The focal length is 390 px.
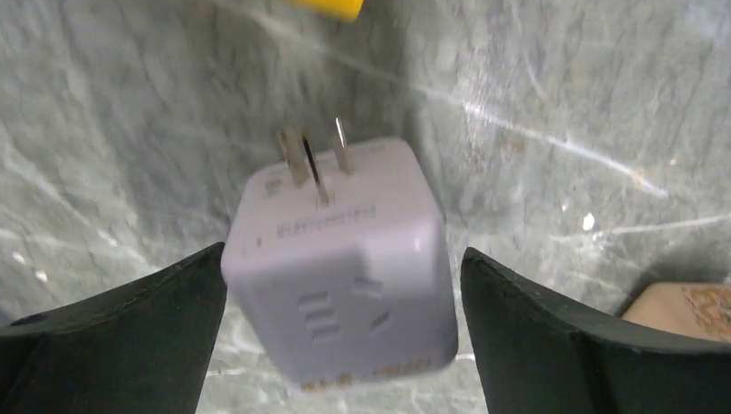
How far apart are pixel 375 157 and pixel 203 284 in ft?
0.220

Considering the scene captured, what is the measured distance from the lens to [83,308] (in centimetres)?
8.3

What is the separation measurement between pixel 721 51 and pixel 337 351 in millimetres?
161

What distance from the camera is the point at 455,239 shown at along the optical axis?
16.4 centimetres

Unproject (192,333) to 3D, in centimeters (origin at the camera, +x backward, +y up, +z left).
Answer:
(-11.4, -3.8, 5.1)

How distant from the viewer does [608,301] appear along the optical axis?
7.67 inches

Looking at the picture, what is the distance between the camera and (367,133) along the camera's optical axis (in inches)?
5.32

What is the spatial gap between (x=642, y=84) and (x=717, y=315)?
10.5 cm

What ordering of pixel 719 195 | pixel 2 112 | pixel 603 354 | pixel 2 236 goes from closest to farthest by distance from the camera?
pixel 603 354 < pixel 2 112 < pixel 2 236 < pixel 719 195

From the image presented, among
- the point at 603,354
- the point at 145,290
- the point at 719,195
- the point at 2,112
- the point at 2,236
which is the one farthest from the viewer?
the point at 719,195

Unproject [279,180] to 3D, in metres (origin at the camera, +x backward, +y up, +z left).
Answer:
(-0.117, 0.008, 0.026)

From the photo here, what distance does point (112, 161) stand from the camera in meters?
0.131

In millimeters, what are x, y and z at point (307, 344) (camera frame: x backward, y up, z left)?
(-104, -37, 16)

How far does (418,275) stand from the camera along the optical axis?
0.313ft

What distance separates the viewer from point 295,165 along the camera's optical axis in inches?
4.60

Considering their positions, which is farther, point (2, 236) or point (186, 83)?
point (2, 236)

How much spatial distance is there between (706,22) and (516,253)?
0.336 feet

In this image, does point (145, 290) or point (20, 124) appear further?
point (20, 124)

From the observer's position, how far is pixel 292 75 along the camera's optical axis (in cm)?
12.2

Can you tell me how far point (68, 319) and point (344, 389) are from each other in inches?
2.91

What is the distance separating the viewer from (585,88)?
5.29 inches

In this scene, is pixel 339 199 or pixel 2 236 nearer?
pixel 339 199

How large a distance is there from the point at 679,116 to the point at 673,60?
0.023 metres
